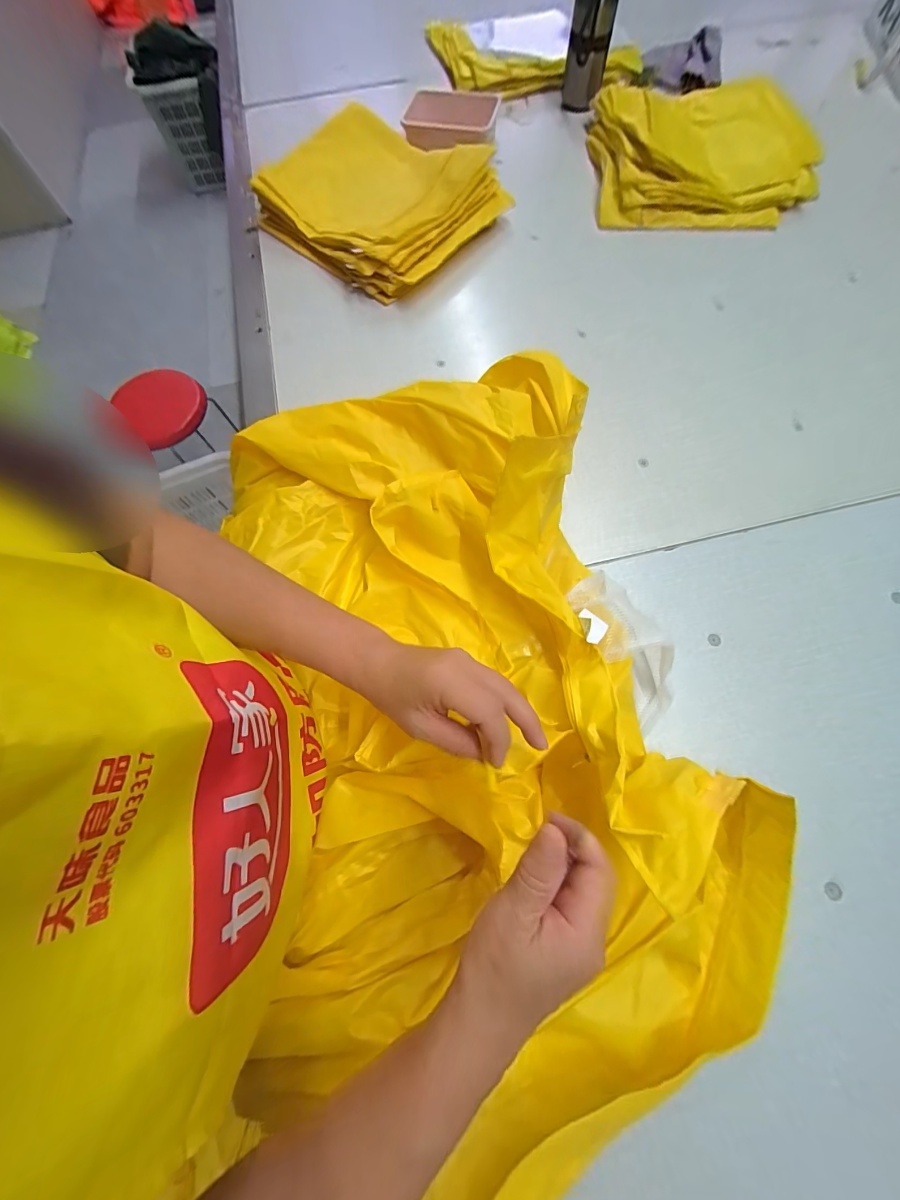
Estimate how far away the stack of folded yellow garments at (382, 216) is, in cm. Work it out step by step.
Edges: (334, 276), (491, 144)
Physical size ≈ 35.0 cm
Size in the image = √((491 − 334)² + (276 − 144)²) = 205 px
Focal length ≈ 390 px
Depth = focal length × physical size / size in the image = 390 × 35.0 / 205 = 66.6 cm
